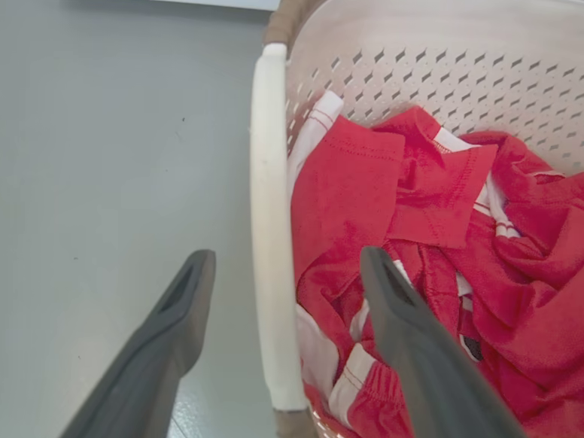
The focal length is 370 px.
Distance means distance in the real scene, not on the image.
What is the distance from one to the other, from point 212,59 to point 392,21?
0.494ft

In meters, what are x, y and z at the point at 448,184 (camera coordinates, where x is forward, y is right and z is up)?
(0.240, 0.101, 0.022)

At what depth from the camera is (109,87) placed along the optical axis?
0.266 meters

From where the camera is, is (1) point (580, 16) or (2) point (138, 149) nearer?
(1) point (580, 16)

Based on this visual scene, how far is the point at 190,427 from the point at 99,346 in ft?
0.233

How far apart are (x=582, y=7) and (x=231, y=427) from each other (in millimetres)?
290

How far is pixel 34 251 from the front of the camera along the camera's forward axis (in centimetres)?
22.4

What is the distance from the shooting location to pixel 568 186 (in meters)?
0.265

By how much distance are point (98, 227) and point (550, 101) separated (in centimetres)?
30.0

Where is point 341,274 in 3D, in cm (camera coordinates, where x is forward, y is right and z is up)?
(21.6, 2.9, -3.2)

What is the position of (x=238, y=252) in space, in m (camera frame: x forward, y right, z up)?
(0.246, -0.035, -0.022)

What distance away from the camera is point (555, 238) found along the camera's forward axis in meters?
0.231

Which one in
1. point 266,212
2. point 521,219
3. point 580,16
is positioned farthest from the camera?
point 521,219

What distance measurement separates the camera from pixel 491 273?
230 mm

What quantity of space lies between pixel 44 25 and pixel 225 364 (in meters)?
0.269

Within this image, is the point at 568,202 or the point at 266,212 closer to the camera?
the point at 266,212

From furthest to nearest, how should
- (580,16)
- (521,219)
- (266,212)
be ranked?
(521,219)
(580,16)
(266,212)

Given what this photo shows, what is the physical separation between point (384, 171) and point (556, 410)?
16.3 centimetres

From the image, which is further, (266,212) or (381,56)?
(381,56)

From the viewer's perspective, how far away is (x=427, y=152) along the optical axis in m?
0.241

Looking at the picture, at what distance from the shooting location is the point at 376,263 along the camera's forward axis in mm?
100

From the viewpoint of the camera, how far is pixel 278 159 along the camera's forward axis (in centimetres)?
11.4

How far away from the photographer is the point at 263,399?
8.79 inches
